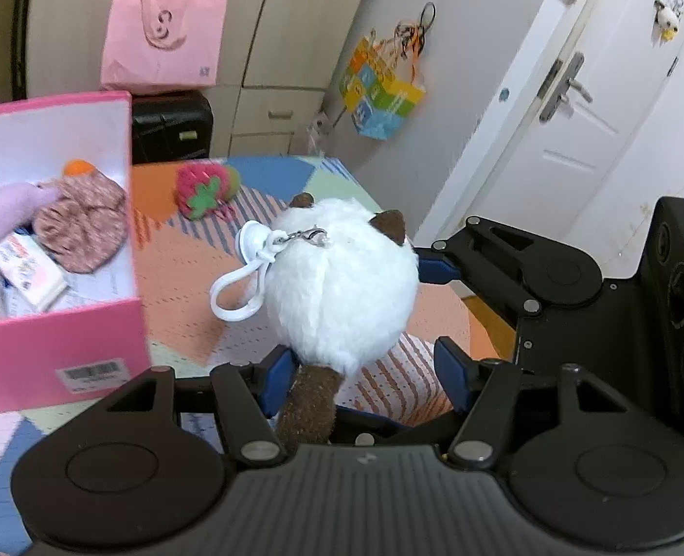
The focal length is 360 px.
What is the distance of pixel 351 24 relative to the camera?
105.8 cm

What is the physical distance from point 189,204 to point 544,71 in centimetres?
85.1

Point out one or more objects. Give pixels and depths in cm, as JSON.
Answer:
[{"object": "black case", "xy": [172, 125], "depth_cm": 78.4}, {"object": "pink tote bag", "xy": [163, 43], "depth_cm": 68.5}, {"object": "colourful bag", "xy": [382, 95], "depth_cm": 85.6}, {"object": "round white plush toy", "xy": [346, 281], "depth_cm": 14.0}, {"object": "strawberry plush", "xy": [204, 191], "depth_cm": 35.3}, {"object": "white door", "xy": [568, 105], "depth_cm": 77.6}]

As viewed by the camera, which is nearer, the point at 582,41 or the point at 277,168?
the point at 277,168

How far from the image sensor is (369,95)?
2.952 ft

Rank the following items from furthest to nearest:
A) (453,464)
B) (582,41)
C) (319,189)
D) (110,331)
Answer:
(582,41)
(319,189)
(110,331)
(453,464)

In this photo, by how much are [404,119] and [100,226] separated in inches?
34.63

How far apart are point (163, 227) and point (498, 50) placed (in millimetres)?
792

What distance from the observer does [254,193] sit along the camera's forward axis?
440 millimetres

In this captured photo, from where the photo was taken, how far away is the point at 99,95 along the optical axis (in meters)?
0.289

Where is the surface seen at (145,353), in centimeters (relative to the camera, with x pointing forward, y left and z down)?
(20.0, 12.3, 4.8)

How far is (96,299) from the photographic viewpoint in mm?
262

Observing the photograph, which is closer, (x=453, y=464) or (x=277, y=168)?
(x=453, y=464)

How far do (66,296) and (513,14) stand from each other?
3.119 ft

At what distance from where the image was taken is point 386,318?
0.145 meters

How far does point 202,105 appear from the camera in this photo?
0.840m

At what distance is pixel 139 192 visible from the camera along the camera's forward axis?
373mm

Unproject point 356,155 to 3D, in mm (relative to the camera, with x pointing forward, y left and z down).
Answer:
(1177, -46, -411)
